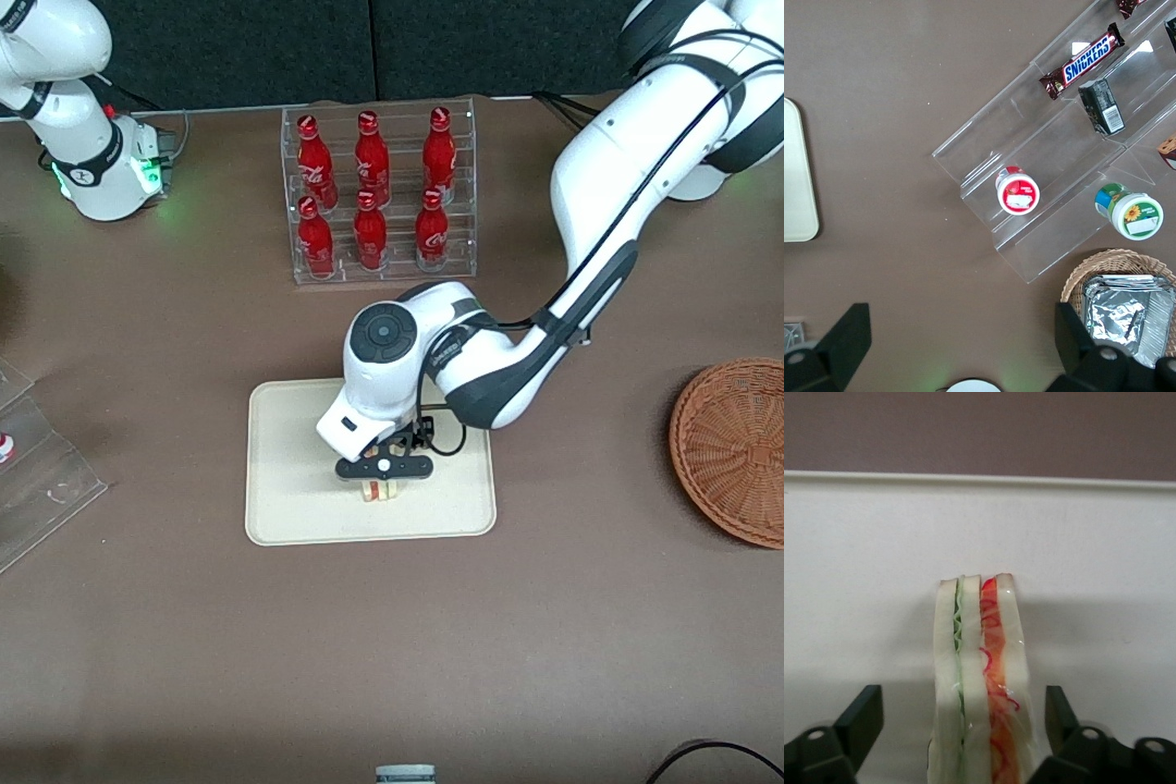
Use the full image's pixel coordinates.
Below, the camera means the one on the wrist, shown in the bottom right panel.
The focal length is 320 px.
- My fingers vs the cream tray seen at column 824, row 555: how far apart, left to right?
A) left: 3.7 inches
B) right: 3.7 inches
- A
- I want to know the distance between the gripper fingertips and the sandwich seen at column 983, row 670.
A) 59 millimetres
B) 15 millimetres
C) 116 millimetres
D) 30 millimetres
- B
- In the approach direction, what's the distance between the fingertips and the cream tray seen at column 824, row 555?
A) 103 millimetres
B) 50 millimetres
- B
